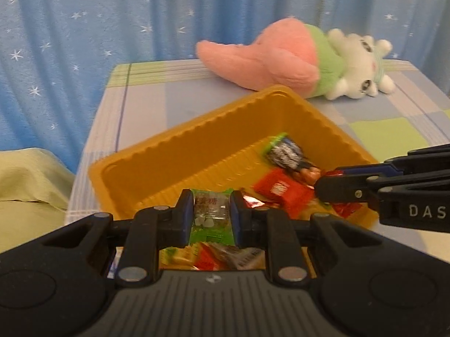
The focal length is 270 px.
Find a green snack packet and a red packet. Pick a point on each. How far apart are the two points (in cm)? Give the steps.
Green snack packet: at (211, 220), depth ≈ 13.5 cm
Red packet: at (281, 191), depth ≈ 29.7 cm
Difference across the image ≈ 8.0 cm
Depth difference = 29.7 − 13.5 = 16.2 cm
Distance = √(difference across the image² + depth difference²) = √(8.0² + 16.2²) = 18.1 cm
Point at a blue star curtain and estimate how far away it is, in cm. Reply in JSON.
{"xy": [74, 8], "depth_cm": 51.7}
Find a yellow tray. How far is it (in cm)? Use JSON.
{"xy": [162, 151], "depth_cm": 30.2}
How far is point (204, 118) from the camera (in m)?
0.321
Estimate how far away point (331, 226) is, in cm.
8.4
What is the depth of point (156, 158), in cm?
30.2
